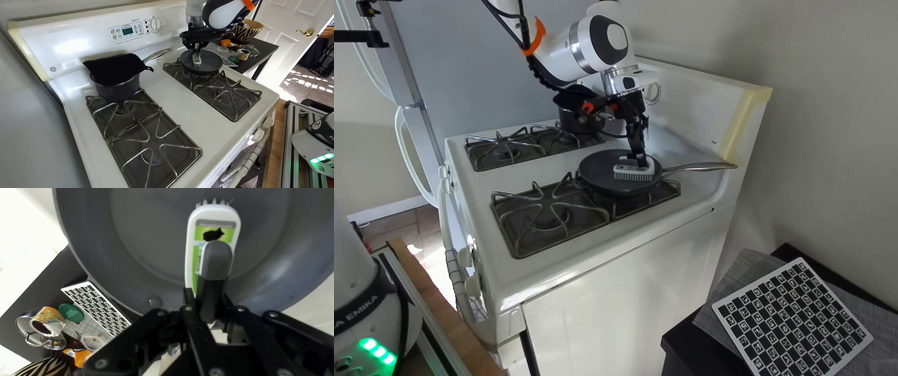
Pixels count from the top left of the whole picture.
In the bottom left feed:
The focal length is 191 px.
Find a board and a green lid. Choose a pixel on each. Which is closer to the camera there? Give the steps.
Board: at (96, 305), depth ≈ 54.2 cm
Green lid: at (70, 312), depth ≈ 65.9 cm
Depths: 54.2 < 65.9
Answer: board
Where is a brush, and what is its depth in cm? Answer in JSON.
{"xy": [201, 232], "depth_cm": 15.0}
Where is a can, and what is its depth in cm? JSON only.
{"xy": [52, 313], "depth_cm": 65.5}
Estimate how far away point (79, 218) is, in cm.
16.1
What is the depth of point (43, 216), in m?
0.233
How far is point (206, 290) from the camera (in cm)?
14.0
